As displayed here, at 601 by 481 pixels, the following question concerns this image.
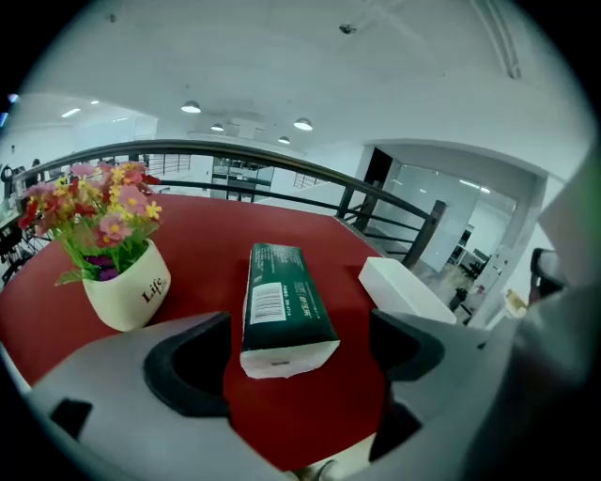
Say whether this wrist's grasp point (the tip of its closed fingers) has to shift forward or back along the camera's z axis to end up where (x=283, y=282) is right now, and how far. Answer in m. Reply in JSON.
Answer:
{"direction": "forward", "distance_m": 0.049}

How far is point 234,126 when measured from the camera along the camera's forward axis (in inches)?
191.24

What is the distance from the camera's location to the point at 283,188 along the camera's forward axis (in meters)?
6.876

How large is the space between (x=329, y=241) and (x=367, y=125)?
12.303 feet

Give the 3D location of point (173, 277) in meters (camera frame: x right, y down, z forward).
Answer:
(-0.229, 0.064, 0.196)

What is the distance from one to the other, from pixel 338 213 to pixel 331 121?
15.541ft

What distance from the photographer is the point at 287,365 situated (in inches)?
4.45

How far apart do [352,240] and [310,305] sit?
508mm

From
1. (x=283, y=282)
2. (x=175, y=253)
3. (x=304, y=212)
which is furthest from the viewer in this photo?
(x=304, y=212)

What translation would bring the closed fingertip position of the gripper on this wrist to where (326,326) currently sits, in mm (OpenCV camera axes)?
(15, 28, 13)

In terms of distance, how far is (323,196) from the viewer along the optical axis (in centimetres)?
244.5

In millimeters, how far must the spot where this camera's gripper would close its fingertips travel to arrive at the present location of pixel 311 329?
27

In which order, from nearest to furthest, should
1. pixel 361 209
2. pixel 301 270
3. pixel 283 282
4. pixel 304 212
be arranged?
pixel 283 282 → pixel 301 270 → pixel 304 212 → pixel 361 209

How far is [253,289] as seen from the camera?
0.151 meters

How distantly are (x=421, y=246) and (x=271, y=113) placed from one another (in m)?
6.538

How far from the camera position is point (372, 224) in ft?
15.726

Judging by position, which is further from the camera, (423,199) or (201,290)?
(423,199)

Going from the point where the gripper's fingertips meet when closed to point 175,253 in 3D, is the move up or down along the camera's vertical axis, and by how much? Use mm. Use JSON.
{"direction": "up", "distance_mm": 28}

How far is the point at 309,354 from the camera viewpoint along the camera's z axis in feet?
0.359

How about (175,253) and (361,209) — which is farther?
(361,209)

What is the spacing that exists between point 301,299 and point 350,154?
4.582 metres

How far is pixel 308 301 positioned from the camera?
0.144 metres

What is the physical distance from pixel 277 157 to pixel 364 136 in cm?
333.2

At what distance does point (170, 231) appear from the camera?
0.990 ft

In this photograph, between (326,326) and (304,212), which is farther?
(304,212)

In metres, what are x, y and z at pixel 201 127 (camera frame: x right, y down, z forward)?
(-4.425, -5.049, 4.389)

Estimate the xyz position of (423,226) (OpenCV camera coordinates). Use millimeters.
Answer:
(1650, -203, 1575)
